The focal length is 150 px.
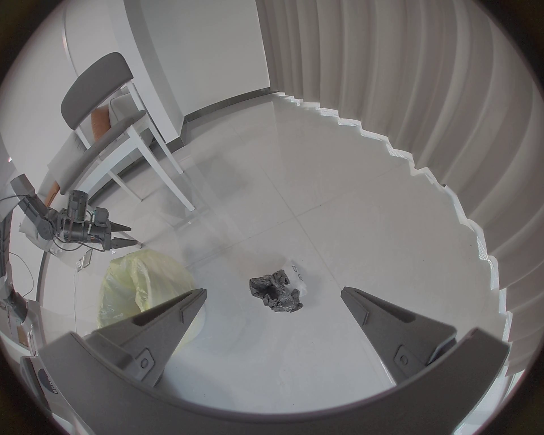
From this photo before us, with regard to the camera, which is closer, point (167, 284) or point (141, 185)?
point (167, 284)

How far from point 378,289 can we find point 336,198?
35.1 centimetres

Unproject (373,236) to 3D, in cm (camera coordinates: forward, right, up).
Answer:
(43.4, 34.2, -6.4)

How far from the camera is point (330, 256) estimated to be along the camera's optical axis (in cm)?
42.6

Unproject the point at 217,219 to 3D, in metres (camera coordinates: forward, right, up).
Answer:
(0.569, -0.219, -0.007)

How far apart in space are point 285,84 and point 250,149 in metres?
1.12

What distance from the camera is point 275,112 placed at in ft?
3.69

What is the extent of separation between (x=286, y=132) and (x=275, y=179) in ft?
1.49

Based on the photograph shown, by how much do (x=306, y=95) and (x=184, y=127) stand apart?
1.36 meters

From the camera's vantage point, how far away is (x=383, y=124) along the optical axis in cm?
65.3

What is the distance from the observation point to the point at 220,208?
1.959 ft

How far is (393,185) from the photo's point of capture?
0.53 m

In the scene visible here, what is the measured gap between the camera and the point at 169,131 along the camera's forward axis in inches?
35.69

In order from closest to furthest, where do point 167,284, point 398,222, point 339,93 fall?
point 167,284
point 398,222
point 339,93

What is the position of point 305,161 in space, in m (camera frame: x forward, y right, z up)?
(0.686, 0.165, 0.278)

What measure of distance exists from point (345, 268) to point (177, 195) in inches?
26.18

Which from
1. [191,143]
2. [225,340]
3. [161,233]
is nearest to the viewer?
[225,340]

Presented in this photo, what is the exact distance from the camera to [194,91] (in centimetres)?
121.9

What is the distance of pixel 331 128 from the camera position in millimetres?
848

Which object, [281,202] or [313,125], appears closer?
[281,202]

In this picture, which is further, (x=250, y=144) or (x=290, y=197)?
(x=250, y=144)

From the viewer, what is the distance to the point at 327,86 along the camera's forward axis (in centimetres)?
82.8

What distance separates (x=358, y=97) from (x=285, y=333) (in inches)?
49.45
